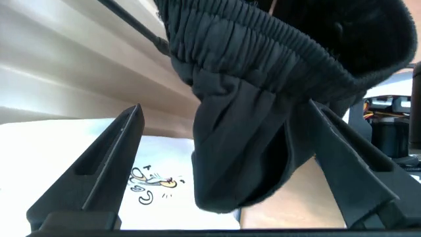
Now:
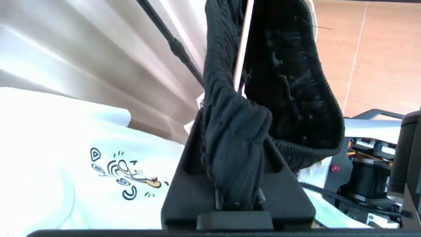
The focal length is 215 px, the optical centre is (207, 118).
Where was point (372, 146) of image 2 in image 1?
[390, 103]
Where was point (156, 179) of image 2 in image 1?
[171, 179]
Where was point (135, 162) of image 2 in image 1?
[148, 167]
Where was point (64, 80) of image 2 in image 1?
[63, 103]
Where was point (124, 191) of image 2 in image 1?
[140, 197]
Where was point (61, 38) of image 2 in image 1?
[50, 63]
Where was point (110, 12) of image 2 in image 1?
[92, 26]
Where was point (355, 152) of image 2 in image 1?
[373, 113]
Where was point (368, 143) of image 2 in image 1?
[385, 101]
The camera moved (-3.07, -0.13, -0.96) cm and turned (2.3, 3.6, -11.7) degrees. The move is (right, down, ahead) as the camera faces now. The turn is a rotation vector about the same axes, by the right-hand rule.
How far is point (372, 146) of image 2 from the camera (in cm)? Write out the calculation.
Same point in image 1: (390, 103)
Lens distortion: small
With the camera's turn undone = (390, 103) rotated by (-2.3, -3.6, 11.7) degrees = (367, 146)
Parallax in x = 367 - 372 = -5 px, too small to triangulate
Depth ≈ 91.5 cm
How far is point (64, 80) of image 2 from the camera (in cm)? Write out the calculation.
Same point in image 1: (63, 103)
Lens distortion: small
With the camera's turn undone = (63, 103) rotated by (-2.3, -3.6, 11.7) degrees = (49, 80)
Parallax in x = 49 - 64 = -15 px
Pixels from centre = 49 - 207 = -158 px
Depth = (focal length × move right - pixels from centre × move ahead) / parallax = (215 × (-3.07) - (-158) × (-0.96)) / (-15) = (-660.05 - 151.68) / (-15) = -811.73 / (-15) = 54.1 cm
